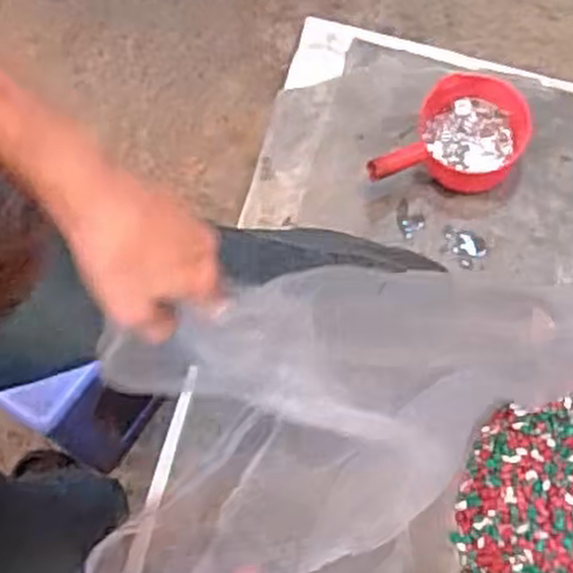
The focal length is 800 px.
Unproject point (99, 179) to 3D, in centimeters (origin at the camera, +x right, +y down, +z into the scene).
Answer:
(-8.5, -4.8, 40.2)

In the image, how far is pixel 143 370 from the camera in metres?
0.51

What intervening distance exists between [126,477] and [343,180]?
530mm

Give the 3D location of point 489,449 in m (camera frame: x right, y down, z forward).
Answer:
(0.263, 0.212, 0.991)

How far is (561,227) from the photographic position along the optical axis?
1.09 meters

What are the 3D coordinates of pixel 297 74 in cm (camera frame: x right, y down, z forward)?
(2.3, -30.7, 122.2)

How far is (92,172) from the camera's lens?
1.313 feet

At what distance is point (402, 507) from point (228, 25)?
38.56 inches

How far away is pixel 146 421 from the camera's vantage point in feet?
3.86

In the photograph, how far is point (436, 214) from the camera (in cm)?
112.5

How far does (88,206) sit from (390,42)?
3.007 feet

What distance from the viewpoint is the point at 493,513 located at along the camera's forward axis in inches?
37.85

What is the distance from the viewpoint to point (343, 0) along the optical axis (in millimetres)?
1404

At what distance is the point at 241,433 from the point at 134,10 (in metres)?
0.96

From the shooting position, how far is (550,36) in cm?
134.6

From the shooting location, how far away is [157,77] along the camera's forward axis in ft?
4.62
